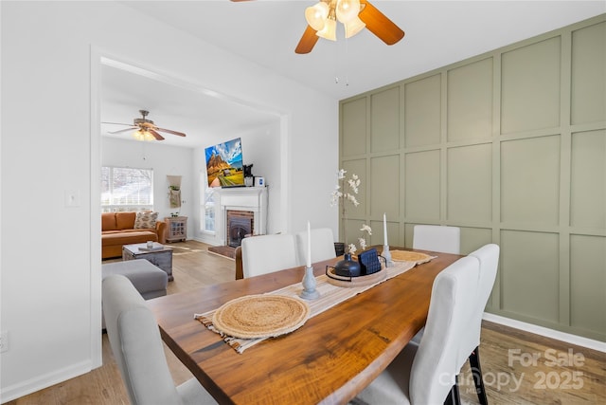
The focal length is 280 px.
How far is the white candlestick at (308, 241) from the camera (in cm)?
122.1
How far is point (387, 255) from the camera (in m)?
1.842
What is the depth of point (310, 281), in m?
1.253
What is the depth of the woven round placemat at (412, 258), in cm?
208.0
